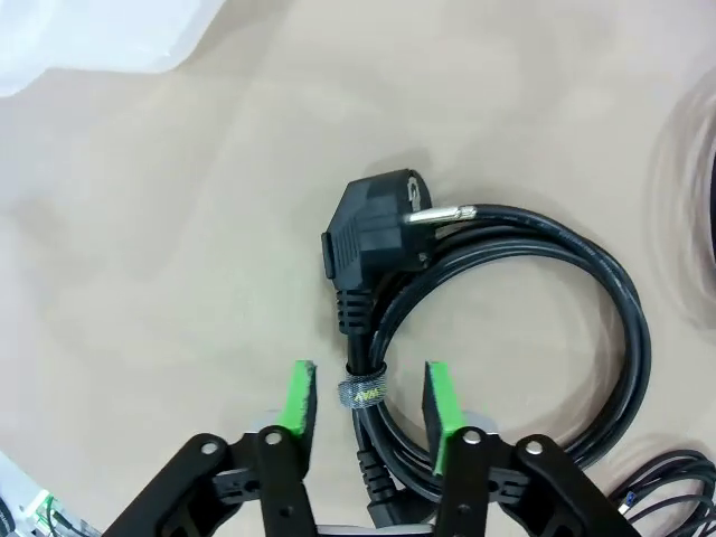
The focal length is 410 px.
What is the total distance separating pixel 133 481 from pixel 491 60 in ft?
1.068

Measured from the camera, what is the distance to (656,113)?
140 mm

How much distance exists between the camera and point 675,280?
160 mm

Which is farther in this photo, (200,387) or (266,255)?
(200,387)

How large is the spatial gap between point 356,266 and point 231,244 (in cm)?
6.4

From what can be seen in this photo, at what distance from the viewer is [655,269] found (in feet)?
0.525

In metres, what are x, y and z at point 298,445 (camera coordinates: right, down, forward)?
(-0.016, 0.045, 0.102)

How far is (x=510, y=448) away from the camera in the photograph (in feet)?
0.325

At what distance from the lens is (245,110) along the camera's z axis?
0.157m

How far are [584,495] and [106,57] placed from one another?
252 mm

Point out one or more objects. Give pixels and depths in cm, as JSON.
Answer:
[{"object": "coil", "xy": [537, 337], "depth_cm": 17.4}]

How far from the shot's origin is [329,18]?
0.144 meters

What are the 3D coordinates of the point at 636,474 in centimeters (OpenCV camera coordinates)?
(17.7, 12.5, 19.2)

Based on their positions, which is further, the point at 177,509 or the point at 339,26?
the point at 339,26

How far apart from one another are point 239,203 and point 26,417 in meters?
0.262

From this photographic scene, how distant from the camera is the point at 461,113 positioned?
0.495ft

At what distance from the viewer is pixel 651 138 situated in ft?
0.472

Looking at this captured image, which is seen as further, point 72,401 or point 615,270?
point 72,401
